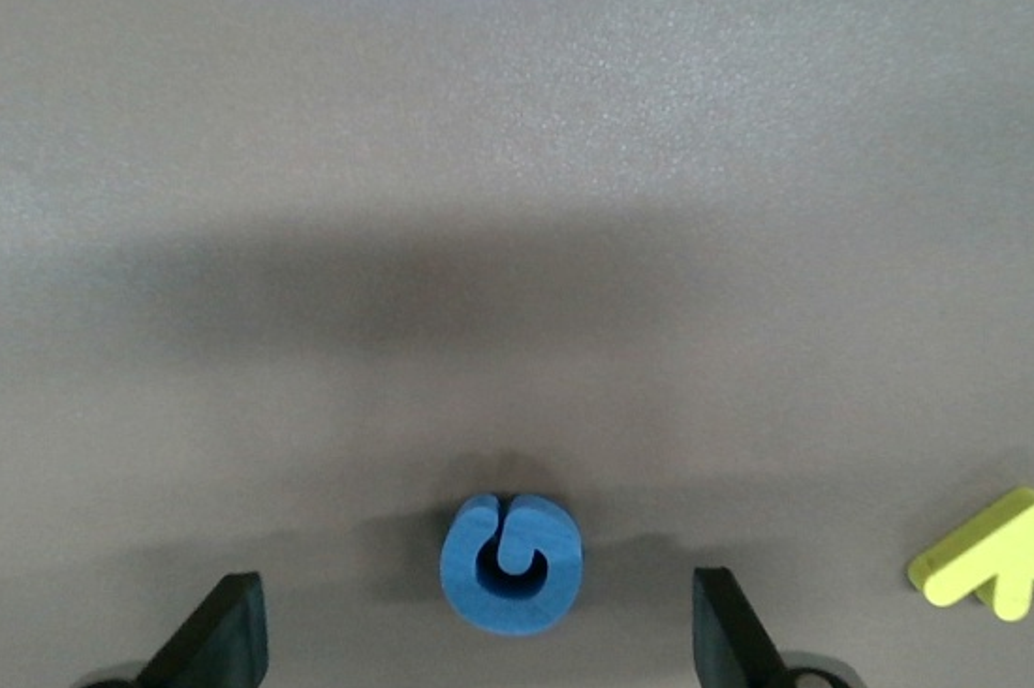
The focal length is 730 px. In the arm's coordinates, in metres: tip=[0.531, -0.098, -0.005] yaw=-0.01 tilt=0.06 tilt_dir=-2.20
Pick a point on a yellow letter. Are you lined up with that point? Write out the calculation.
Yellow letter: pixel (1010, 553)
Going straight down, the gripper lands at: (480, 581)
Gap right in the picture: about 0.114 m
Gap up in the picture: about 0.009 m
Picture right, in the arm's axes = (cos(yaw), sin(yaw)) = (cos(-0.01), sin(-0.01)) = (1.000, -0.010)
Picture up, in the arm's axes = (-sin(yaw), cos(yaw)) = (0.010, 1.000)
Move = gap right * picture right + gap up * picture up = 0.114 * (1.000, -0.010) + 0.009 * (0.010, 1.000) = (0.114, 0.008) m
Target = tip + move = (0.531, -0.098) + (0.114, 0.008) = (0.645, -0.090) m
Distance to move = sqrt(0.114^2 + 0.008^2) = 0.114 m
Lined up (within 0.02 m)? 0.114 >= 0.02, so no
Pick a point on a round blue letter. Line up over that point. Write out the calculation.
Round blue letter: pixel (508, 566)
Going straight down, the gripper lands at: (480, 581)
Gap right in the picture: about 0.006 m
Gap up in the picture: about 0.006 m
Picture right, in the arm's axes = (cos(yaw), sin(yaw)) = (cos(-0.01), sin(-0.01)) = (1.000, -0.010)
Picture up, in the arm's axes = (-sin(yaw), cos(yaw)) = (0.010, 1.000)
Move = gap right * picture right + gap up * picture up = 0.006 * (1.000, -0.010) + 0.006 * (0.010, 1.000) = (0.006, 0.006) m
Target = tip + move = (0.531, -0.098) + (0.006, 0.006) = (0.537, -0.092) m
Distance to move = sqrt(0.006^2 + 0.006^2) = 0.008 m
Lined up before the move (within 0.02 m)? 0.008 < 0.02, so yes
